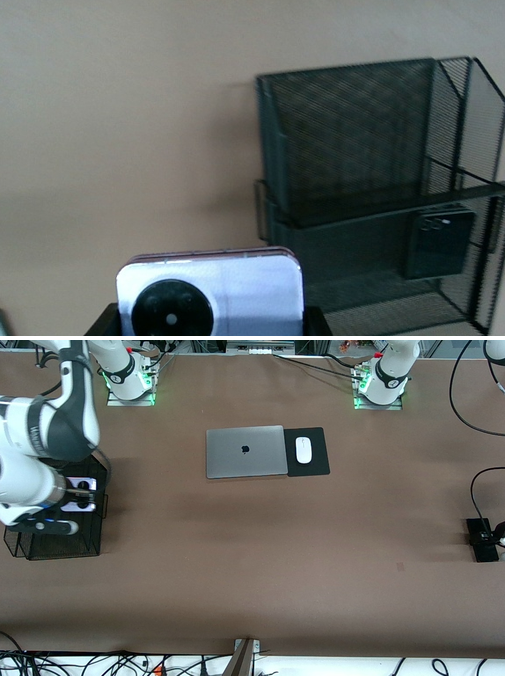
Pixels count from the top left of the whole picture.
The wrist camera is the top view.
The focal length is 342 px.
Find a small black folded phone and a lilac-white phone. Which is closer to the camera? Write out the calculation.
Small black folded phone: at (435, 241), depth ≈ 37.2 cm
Lilac-white phone: at (212, 320), depth ≈ 13.7 cm
Comparison: 13.7 < 37.2
Answer: lilac-white phone
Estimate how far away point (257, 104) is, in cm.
43.0
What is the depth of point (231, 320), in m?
0.139
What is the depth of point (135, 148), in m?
0.424
